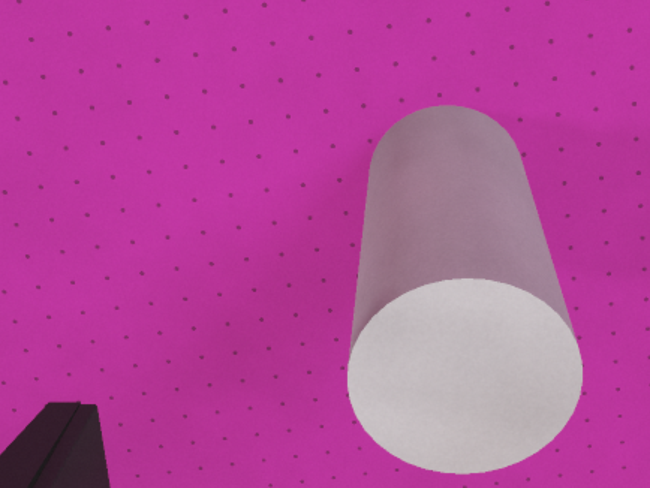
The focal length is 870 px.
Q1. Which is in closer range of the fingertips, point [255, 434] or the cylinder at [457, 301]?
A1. the cylinder at [457, 301]

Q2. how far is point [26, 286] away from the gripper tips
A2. 6.7 inches

